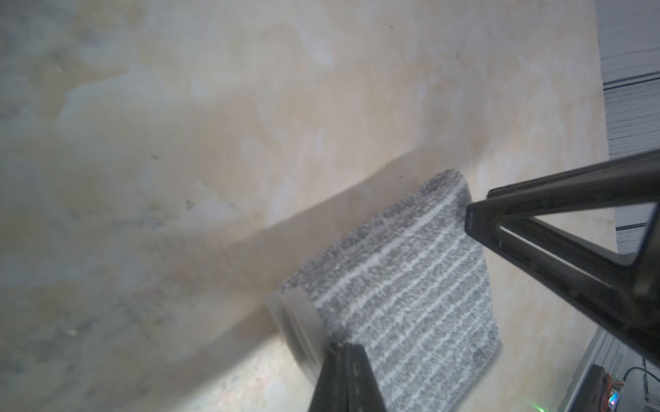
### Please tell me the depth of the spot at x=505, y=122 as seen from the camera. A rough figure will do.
192 mm

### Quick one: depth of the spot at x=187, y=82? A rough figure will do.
88 mm

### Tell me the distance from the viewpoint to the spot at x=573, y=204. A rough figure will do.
76 mm

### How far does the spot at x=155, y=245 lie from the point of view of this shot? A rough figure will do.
84 mm

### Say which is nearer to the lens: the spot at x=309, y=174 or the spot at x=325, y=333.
The spot at x=325, y=333

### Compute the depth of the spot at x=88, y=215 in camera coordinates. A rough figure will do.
76 mm

